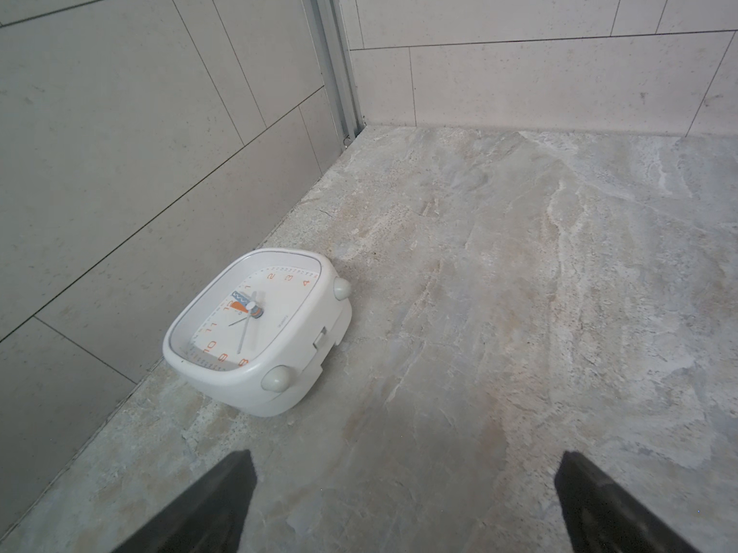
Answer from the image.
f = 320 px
Measured sideways from the fingers, the position of the white alarm clock at pixel x=253, y=330 is 8.5 centimeters to the left.
The white alarm clock at pixel x=253, y=330 is at a depth of 18.4 centimeters.
